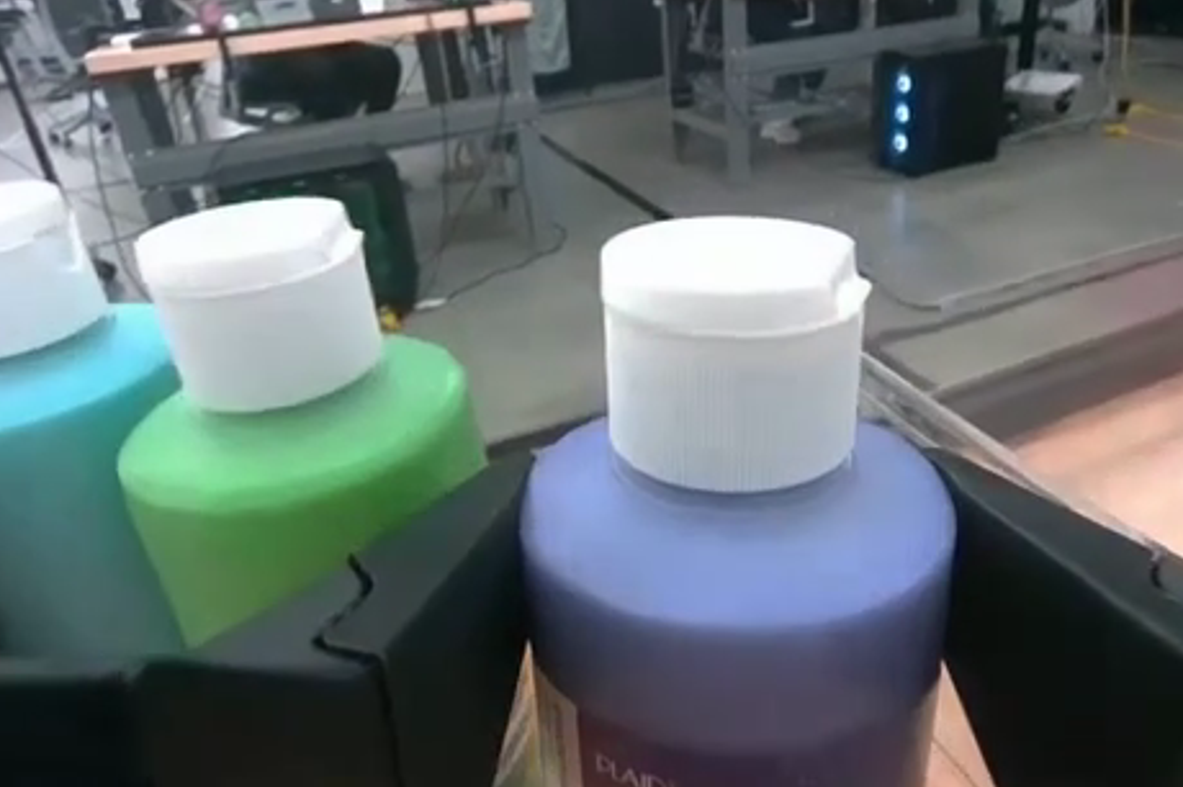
Operator: An arrow in the image starts at the green bottle at (312, 438) and ends at the white flip cap at (736, 294). Ignoring vertical movement, which way does it point, right or left?
Robot: Right
Operator: Pushing the green bottle at (312, 438) over toward the white flip cap at (736, 294): left or right, camera view?
Robot: Right
Operator: Towing the white flip cap at (736, 294) and the green bottle at (312, 438) away from the lens together, is the white flip cap at (736, 294) the trailing one?
Robot: Yes
